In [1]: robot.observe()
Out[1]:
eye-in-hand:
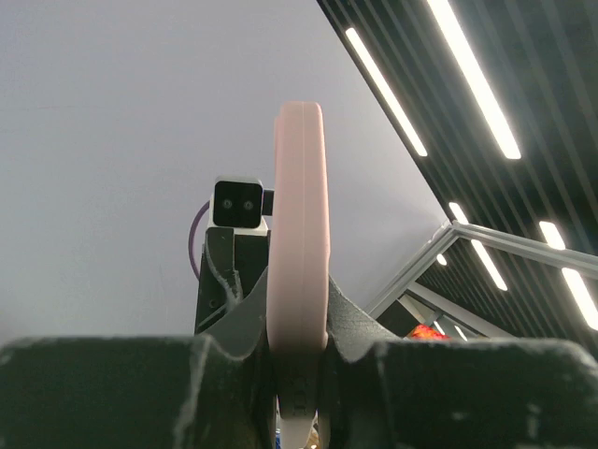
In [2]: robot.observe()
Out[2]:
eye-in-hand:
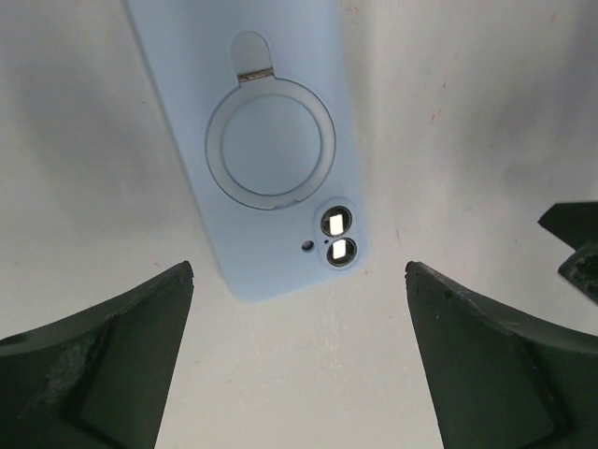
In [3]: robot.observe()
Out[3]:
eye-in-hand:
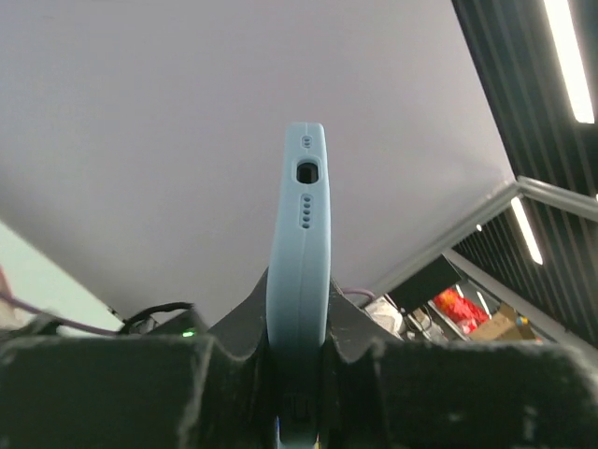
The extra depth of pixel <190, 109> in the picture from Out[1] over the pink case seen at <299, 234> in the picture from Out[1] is 0.66 m.
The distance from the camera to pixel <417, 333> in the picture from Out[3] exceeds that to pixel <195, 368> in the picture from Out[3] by 4.33 m.
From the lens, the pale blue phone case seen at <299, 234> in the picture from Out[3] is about 0.08 m away.
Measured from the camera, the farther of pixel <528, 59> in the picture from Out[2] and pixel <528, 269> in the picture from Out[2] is pixel <528, 269> in the picture from Out[2].
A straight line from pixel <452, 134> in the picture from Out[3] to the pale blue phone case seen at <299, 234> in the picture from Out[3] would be 0.88 m long.
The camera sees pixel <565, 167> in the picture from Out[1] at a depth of 2.06 m.
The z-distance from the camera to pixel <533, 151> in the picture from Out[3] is 2.65 m.
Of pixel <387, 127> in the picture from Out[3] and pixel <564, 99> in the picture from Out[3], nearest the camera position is pixel <387, 127> in the picture from Out[3].
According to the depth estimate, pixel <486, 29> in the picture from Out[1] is 1.86 m from the camera.
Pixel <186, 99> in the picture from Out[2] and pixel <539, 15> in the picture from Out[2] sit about 0.17 m from each other.
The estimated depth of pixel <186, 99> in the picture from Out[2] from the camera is 0.15 m.
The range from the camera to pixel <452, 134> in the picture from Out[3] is 0.86 m.
